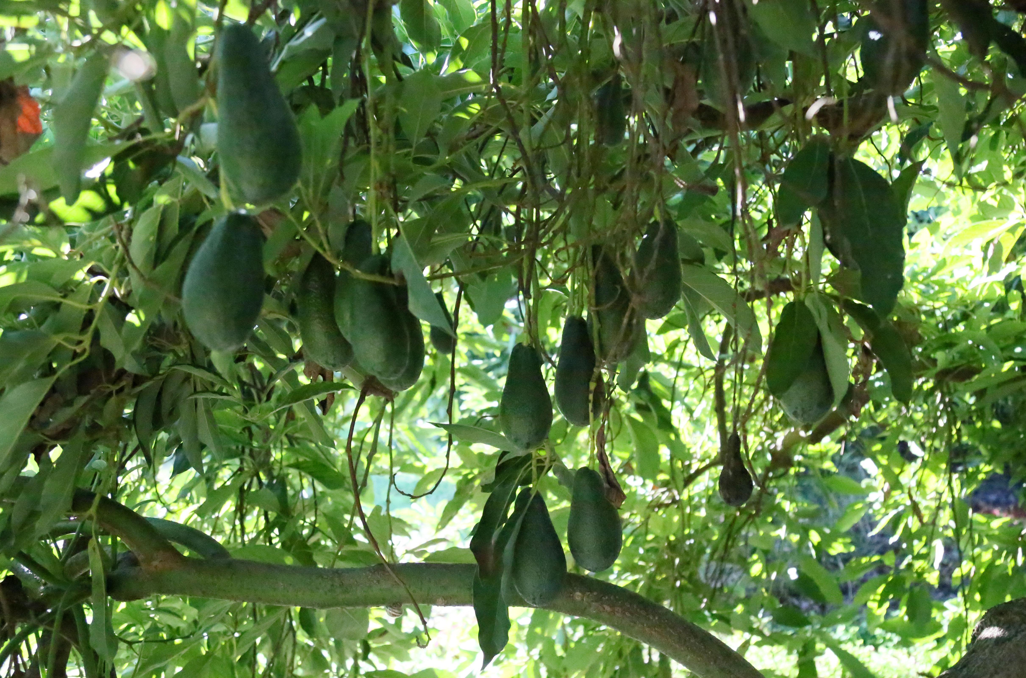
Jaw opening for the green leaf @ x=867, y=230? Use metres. 0.066
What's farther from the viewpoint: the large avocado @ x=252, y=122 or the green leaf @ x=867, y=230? green leaf
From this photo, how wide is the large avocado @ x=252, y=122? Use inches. 2.1
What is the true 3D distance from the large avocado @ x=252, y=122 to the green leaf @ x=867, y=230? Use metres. 0.515
